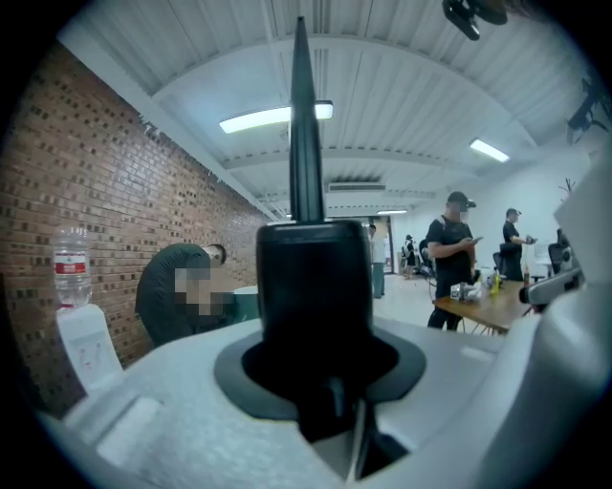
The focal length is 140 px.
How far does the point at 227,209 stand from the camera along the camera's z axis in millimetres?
2134

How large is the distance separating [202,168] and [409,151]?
315.1cm

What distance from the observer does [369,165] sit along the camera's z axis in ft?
7.880

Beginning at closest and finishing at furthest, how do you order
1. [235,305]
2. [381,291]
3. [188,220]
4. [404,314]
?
[188,220]
[235,305]
[404,314]
[381,291]

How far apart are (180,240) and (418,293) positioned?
4.133 metres

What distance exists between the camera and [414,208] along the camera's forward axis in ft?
13.642

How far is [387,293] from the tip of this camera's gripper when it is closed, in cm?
345.0

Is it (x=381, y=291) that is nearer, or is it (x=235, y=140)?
(x=235, y=140)

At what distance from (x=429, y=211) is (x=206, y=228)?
17.574 ft

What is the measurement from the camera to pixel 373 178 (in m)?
2.847

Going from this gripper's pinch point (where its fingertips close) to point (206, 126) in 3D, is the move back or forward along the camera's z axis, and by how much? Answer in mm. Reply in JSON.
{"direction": "forward", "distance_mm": 1157}

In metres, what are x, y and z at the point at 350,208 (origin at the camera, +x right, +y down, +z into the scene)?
(1.323, -1.103, 4.402)

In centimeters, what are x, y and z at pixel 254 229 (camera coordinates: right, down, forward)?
(-125.4, -32.1, 323.8)

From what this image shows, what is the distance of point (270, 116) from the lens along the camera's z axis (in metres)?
1.023

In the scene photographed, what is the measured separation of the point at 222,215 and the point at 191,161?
88.6 centimetres

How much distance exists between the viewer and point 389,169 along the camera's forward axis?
97.73 inches

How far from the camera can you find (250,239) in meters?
2.961

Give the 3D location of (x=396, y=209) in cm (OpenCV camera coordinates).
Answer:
(281.3, -108.8, 416.1)

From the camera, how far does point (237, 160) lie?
2052mm

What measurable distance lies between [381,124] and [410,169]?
4.819 ft

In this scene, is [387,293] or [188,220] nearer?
[188,220]

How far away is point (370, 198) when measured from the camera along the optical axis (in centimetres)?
382.4

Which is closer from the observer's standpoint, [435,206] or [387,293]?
[387,293]

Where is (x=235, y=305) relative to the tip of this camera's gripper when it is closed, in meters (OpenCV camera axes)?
(-0.898, 0.704, 1.467)

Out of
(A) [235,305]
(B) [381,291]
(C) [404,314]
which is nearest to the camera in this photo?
(A) [235,305]

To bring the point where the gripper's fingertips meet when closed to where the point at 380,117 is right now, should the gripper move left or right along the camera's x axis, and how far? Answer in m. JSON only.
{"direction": "right", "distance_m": 0.884}

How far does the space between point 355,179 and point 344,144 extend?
44.08 inches
